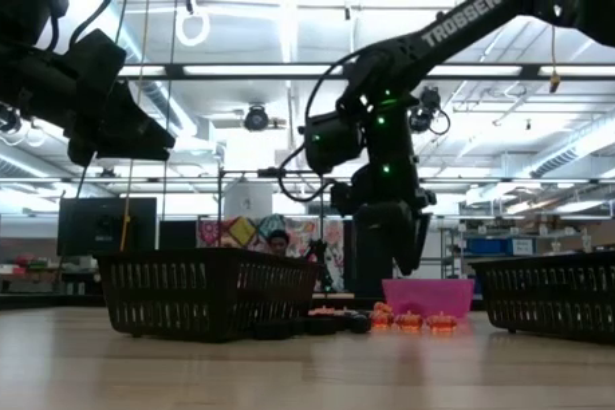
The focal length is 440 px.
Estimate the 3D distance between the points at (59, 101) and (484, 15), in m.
0.47
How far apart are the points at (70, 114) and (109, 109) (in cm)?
4.1
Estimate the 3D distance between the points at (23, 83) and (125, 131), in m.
0.10
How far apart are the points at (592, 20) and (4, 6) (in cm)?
59.5
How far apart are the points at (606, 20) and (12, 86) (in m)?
0.60
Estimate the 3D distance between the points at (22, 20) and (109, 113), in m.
0.12
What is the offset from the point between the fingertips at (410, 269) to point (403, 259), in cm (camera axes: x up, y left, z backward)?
1.5, 1.4, 2.5
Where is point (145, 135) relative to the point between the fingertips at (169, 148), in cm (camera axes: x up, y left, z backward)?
0.4, 1.3, 4.0
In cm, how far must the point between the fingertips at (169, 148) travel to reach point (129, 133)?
6.0
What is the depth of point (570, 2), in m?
0.51
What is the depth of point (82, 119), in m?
0.48
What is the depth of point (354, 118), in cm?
54.9
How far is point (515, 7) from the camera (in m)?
0.50
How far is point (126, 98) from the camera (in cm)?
44.5
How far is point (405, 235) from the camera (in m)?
0.53
